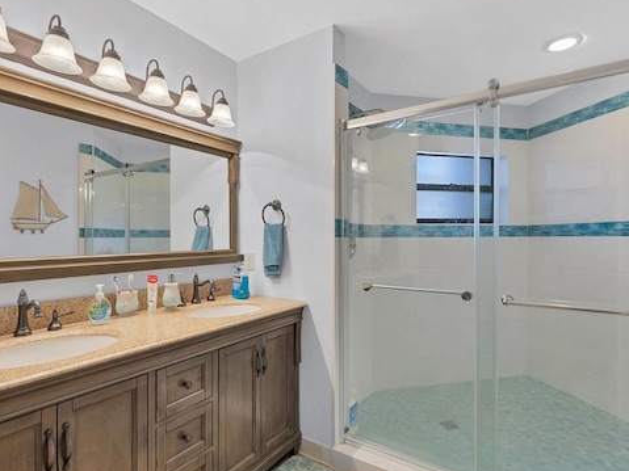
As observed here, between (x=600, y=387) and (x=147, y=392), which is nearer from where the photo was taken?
(x=147, y=392)

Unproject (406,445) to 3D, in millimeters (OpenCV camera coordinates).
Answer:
(524, 1200, 1996)

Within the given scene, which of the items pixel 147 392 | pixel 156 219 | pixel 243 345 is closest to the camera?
pixel 147 392

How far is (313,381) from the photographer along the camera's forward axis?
2.09 metres

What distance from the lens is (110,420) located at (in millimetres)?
1187

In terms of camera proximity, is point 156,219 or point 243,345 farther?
point 156,219

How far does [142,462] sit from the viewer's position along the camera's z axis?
1.27 m

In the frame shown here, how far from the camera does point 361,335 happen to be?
233 cm

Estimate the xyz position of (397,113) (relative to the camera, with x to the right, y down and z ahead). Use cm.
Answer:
(47, -70, 203)

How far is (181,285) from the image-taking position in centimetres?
210

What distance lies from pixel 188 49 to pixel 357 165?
126 cm

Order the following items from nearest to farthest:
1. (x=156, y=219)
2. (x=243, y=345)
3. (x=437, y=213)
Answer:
(x=243, y=345) → (x=156, y=219) → (x=437, y=213)

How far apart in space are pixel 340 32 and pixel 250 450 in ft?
7.80

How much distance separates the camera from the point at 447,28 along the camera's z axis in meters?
2.09

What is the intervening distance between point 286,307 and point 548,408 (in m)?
1.90

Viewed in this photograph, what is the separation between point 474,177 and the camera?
6.69 feet

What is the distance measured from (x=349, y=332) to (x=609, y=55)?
8.34ft

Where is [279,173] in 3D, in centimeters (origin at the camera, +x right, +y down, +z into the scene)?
(-23, -39, 226)

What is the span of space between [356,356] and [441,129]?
5.06 ft

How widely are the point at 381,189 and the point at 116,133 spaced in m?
1.60

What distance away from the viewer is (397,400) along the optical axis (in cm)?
247

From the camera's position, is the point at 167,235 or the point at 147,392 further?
the point at 167,235

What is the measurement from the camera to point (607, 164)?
7.49ft
